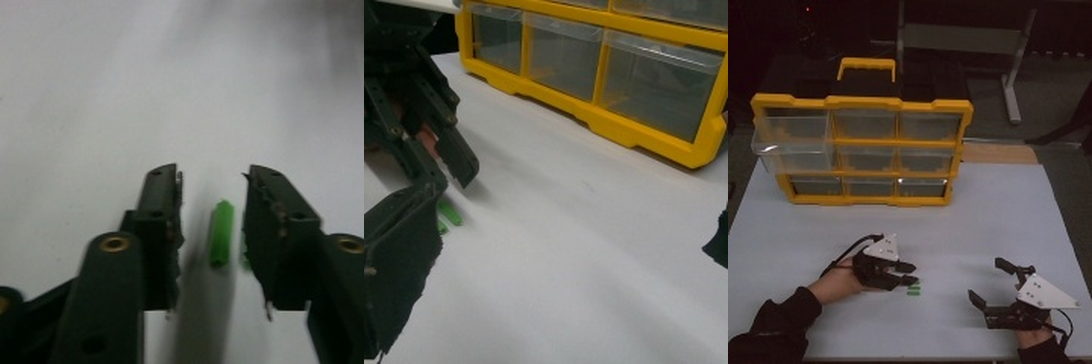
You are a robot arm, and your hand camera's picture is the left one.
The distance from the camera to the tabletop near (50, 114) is 0.149 metres.
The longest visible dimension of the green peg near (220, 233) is 0.026 metres.
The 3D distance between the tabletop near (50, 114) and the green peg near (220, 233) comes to 0.093 metres.
